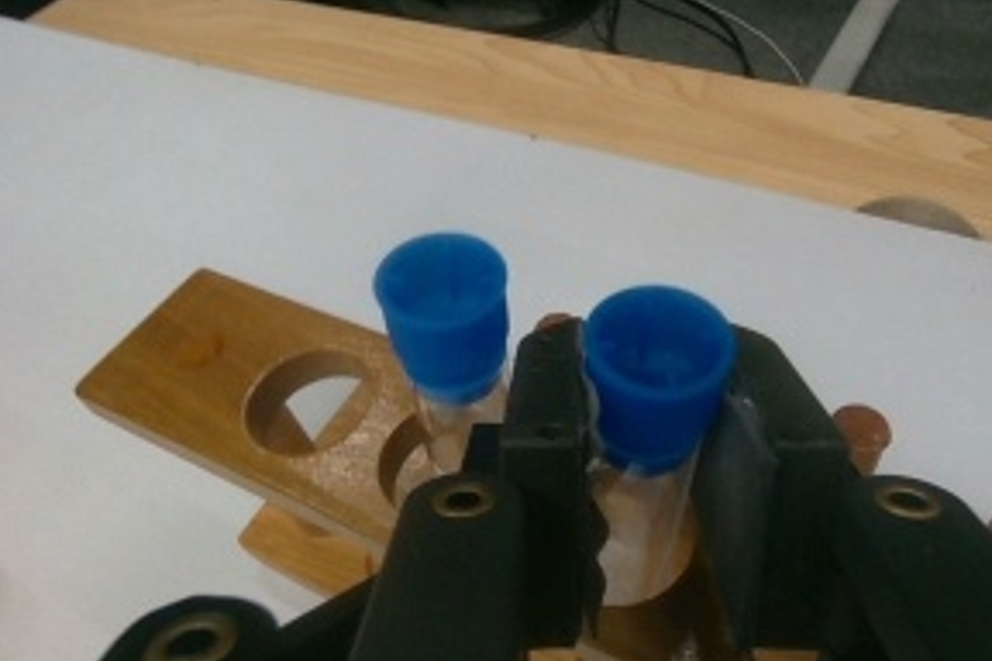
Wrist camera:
Q: Before the grasp: does the blue cap at 442,273 fit within a 1 inch grip aperture?
A: Yes.
Q: Give me the range from the camera to the blue cap at 442,273. No need to be exact.
A: 4 inches.
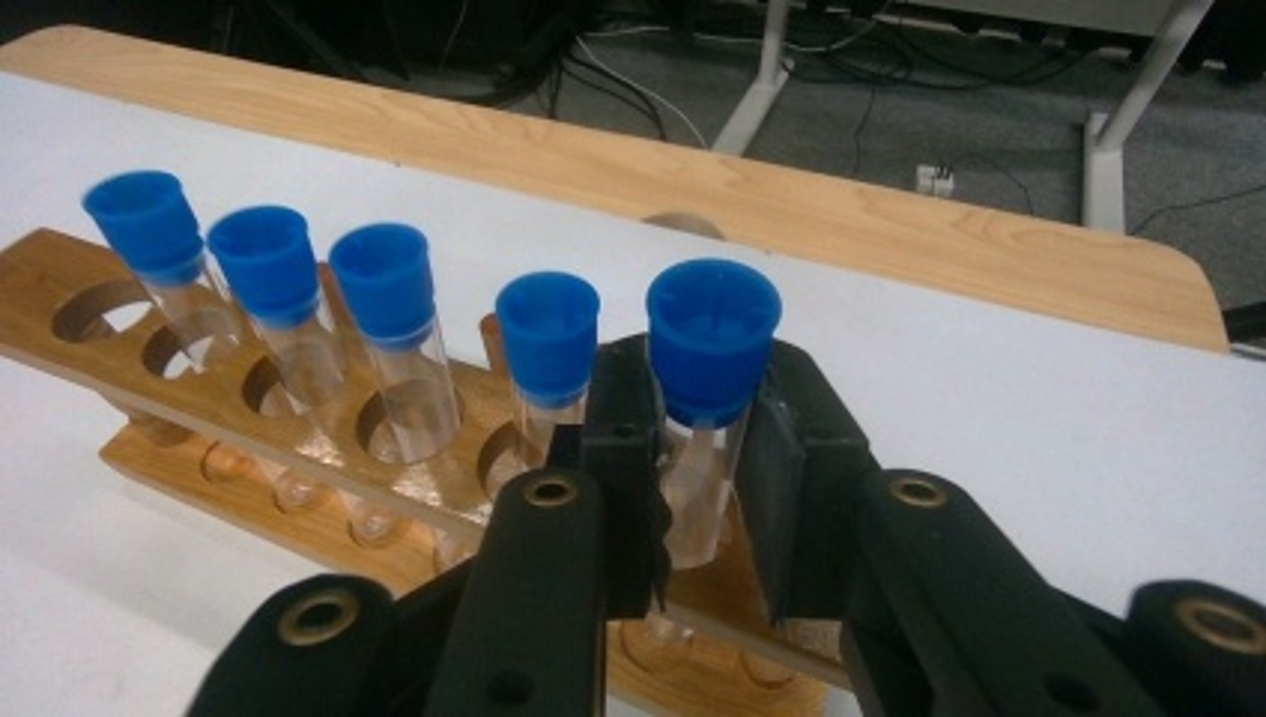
Q: Give me the range from the camera to the blue cap at 547,303. No need to be exact.
A: 3 inches.
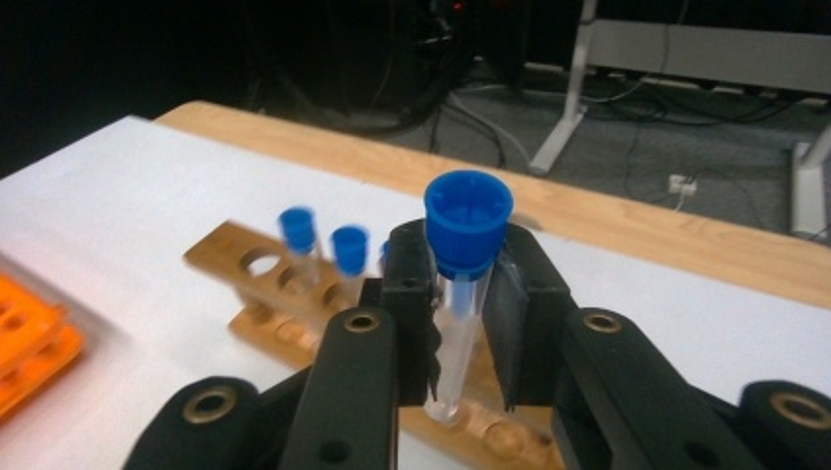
Q: Give me the range from the camera to the blue cap at 469,200. No need to be exact.
A: 3 inches.
